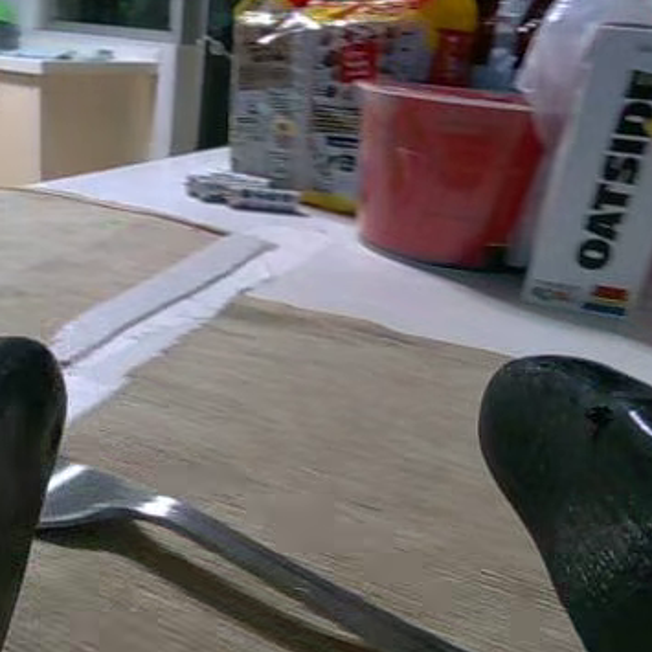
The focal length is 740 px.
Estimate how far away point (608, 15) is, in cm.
31.1
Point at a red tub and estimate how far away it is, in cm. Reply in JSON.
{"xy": [447, 153], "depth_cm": 35.7}
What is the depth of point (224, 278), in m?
0.33
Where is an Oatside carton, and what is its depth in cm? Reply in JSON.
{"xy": [630, 131], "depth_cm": 29.8}
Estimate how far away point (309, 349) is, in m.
0.26
